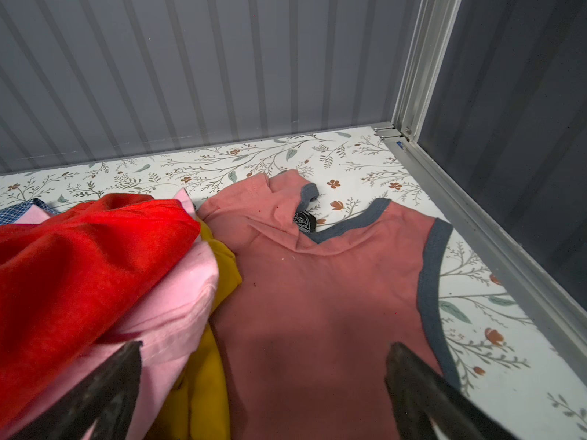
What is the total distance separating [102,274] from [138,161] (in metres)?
0.357

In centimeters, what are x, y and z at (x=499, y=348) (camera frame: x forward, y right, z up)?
(19.7, 14.5, -8.5)

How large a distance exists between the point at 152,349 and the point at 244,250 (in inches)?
4.39

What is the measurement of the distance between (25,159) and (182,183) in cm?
36.0

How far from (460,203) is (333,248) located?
0.676ft

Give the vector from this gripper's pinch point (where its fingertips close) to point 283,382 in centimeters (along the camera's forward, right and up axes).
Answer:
(6.2, 0.5, -4.7)

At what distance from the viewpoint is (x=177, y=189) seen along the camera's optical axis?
1.104 ft

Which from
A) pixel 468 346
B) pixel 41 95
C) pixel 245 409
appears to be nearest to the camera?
pixel 245 409

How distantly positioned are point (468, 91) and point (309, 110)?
226mm

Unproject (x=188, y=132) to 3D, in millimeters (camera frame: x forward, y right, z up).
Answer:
(436, -197, 152)

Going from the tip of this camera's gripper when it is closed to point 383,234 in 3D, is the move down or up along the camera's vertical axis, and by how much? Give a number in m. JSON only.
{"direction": "up", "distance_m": 0.035}

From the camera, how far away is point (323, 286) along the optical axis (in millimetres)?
203

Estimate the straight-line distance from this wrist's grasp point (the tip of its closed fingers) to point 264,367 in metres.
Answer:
0.077

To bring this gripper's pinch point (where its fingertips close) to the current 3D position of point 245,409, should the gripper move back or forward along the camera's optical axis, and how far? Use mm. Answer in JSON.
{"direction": "forward", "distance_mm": 51}

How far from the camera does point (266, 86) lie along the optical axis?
409 millimetres

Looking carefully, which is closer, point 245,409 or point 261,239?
point 245,409

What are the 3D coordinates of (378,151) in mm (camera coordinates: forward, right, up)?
(381, 122, 95)

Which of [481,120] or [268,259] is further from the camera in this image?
[481,120]

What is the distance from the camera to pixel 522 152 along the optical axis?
0.979ft

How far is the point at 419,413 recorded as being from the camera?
8.7 centimetres

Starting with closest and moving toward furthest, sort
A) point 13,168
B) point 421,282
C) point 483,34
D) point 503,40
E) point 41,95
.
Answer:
1. point 421,282
2. point 503,40
3. point 483,34
4. point 41,95
5. point 13,168

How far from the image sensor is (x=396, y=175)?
1.116ft

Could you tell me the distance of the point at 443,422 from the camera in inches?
2.99

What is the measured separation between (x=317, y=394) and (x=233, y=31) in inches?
16.65

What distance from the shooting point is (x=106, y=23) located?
0.314m

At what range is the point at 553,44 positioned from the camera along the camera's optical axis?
25.6 cm

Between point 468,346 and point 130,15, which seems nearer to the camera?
point 468,346
